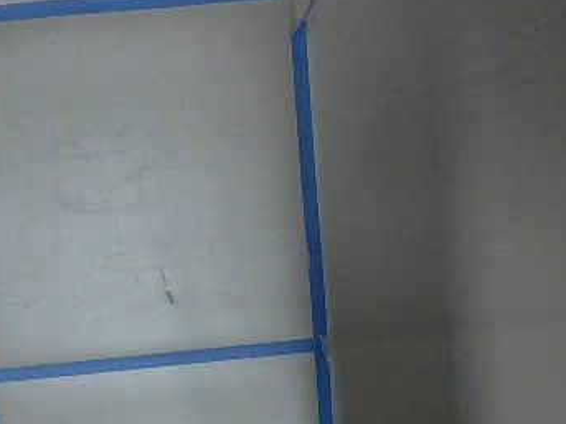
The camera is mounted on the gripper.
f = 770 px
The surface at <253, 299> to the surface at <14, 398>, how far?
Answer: Roughly 18.3 centimetres.
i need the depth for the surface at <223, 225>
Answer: Roughly 51.9 centimetres.
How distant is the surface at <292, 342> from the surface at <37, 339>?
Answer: Roughly 17.8 centimetres.
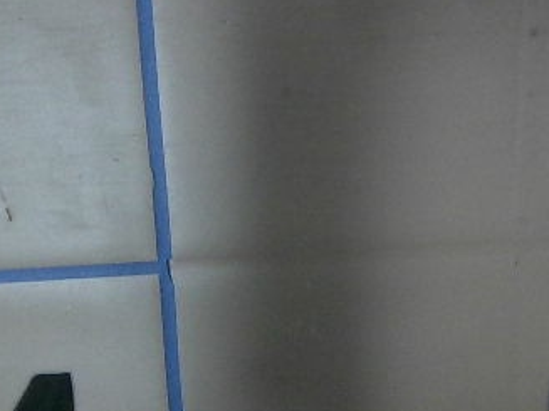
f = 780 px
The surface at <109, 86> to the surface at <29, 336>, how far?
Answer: Roughly 18.8 centimetres.
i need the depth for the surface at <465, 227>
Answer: Roughly 53.6 centimetres.
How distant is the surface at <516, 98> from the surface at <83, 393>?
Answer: Roughly 36.0 centimetres.
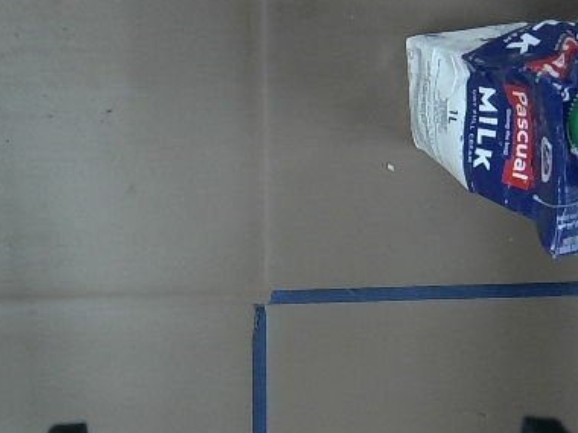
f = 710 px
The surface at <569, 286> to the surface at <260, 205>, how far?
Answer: Roughly 21.7 centimetres.
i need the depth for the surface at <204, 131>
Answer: Roughly 44.1 centimetres.
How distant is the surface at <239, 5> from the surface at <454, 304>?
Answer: Roughly 24.4 centimetres.
